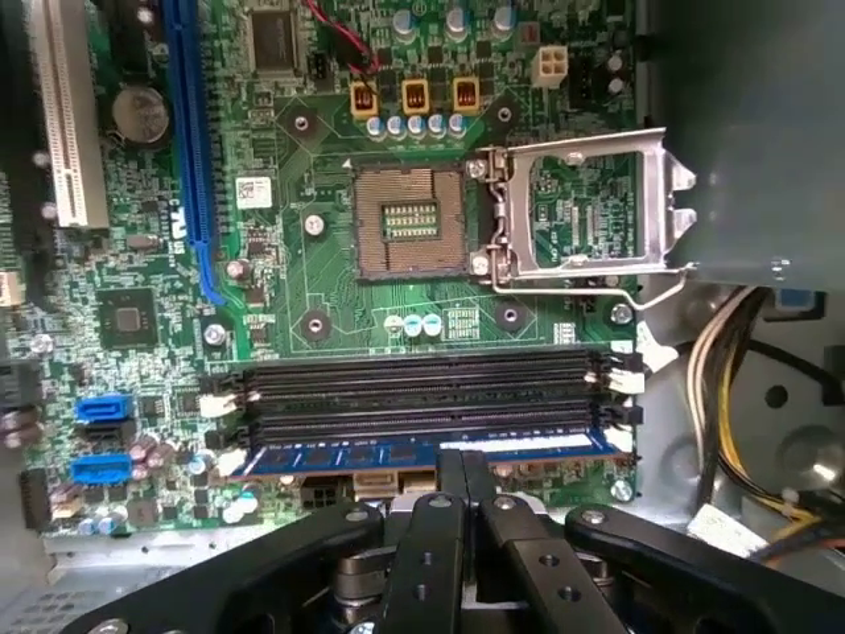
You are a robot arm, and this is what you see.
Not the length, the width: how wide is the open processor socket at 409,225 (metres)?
0.040 m
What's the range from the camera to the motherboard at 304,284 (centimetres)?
19.9 cm
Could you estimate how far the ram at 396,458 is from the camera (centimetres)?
18.5 cm
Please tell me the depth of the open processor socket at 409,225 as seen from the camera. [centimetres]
19.6 cm
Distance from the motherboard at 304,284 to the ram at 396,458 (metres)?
0.074 m
